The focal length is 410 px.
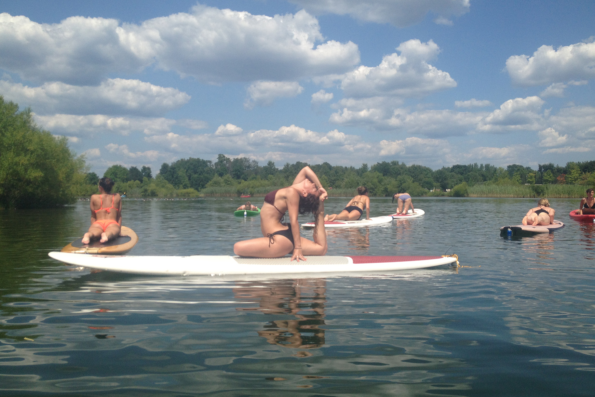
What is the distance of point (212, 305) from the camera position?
4996mm

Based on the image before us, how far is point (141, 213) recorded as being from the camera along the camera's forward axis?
2762cm

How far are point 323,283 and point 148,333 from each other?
2.89 m

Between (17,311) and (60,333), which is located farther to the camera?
(17,311)

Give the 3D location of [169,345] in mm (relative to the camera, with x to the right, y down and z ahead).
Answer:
(-1144, 1312, 3682)

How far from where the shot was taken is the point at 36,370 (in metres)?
3.16

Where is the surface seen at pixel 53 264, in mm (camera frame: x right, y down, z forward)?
(-4751, 1294, 8047)

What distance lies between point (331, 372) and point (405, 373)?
552 mm

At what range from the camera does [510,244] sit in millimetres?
11250

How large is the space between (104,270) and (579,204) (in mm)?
41252

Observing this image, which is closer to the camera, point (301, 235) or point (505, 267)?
point (505, 267)

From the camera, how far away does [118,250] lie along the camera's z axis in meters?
7.51

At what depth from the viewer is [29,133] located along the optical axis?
36719mm

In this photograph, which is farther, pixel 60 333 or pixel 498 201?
pixel 498 201

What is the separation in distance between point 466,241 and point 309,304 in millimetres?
8388

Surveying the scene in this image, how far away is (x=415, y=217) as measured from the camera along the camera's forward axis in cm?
2181

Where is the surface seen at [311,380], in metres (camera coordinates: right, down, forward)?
(0.10, 1.31, 2.96)

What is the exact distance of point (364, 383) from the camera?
9.61ft

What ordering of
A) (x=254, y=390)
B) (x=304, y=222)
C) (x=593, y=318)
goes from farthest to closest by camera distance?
1. (x=304, y=222)
2. (x=593, y=318)
3. (x=254, y=390)

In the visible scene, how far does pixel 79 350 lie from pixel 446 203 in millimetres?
44058

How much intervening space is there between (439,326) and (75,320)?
383 centimetres

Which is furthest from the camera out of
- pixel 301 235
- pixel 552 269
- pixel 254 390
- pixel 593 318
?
pixel 301 235

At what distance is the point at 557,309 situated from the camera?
489 cm
